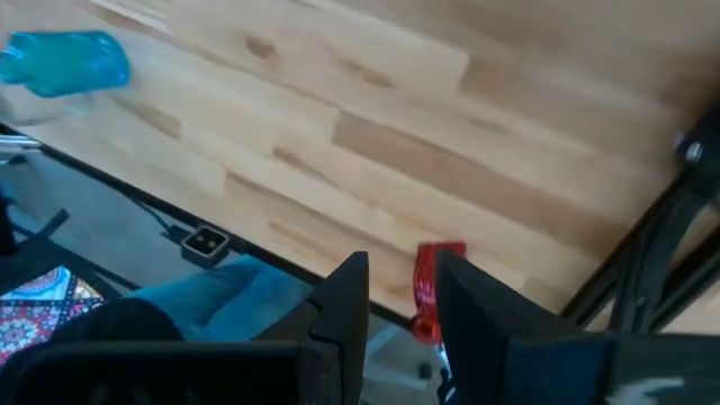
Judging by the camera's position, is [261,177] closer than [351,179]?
No

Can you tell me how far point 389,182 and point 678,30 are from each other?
265 mm

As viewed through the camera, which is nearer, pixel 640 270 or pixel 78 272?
pixel 640 270

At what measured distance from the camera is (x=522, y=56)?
1.004ft

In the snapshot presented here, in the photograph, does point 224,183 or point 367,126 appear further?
point 224,183

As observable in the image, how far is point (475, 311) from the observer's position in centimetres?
7.3

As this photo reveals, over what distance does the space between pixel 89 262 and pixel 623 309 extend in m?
2.58

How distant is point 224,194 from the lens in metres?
0.47

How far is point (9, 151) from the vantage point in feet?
1.77

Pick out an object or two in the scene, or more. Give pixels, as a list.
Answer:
- red vase (432,295)

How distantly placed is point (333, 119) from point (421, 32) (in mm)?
121

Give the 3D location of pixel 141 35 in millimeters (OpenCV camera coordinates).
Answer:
(-256, -189, 407)

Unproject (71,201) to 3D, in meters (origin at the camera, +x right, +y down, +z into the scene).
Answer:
(-1.557, -0.002, 1.896)

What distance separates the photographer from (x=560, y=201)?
1.145 ft

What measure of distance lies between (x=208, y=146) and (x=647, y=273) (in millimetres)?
471

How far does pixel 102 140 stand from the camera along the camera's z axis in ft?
1.63

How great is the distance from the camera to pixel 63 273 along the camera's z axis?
6.564ft

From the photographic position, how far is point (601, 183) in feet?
1.08
